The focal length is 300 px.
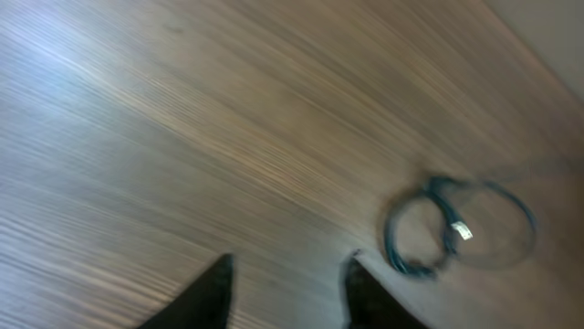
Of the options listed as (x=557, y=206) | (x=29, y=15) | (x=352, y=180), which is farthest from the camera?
(x=557, y=206)

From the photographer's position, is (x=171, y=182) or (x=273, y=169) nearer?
(x=171, y=182)

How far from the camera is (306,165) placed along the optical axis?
32.5 centimetres

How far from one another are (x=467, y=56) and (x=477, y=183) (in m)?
0.18

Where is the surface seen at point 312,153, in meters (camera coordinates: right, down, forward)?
(0.022, -0.014, 0.328)

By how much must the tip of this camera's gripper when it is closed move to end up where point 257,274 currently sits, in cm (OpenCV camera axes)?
(-3.5, 7.9, 21.0)

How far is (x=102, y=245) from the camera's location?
0.845 ft

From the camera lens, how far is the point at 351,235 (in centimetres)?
34.4

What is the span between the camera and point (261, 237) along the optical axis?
12.08 inches

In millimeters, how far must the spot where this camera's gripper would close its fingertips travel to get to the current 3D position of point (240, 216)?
211

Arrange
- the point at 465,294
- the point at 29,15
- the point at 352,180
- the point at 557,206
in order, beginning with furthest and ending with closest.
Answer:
1. the point at 557,206
2. the point at 465,294
3. the point at 352,180
4. the point at 29,15

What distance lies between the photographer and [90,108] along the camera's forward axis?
25.6 cm

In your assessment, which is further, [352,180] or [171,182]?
[352,180]

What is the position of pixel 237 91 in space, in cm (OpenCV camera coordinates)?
(-5.6, -7.5, 30.1)

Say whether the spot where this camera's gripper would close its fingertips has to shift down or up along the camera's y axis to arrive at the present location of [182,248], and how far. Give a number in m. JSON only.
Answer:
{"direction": "down", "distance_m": 0.045}

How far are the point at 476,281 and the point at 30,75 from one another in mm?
559

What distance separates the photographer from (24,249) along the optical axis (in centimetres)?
23.9

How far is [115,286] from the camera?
0.855 feet

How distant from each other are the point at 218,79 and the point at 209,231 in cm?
15.1

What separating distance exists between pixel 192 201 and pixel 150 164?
5.1 cm

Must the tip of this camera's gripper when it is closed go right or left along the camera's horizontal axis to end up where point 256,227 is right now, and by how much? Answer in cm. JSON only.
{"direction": "left", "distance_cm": 3.6}

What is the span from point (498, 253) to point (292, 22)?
42.9 cm

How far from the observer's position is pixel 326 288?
0.33 m

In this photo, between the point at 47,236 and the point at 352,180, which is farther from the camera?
the point at 352,180

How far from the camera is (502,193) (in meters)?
0.43

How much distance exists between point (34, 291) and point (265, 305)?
201mm

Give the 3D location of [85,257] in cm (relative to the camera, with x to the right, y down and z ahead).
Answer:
(-17.9, 7.9, 25.3)
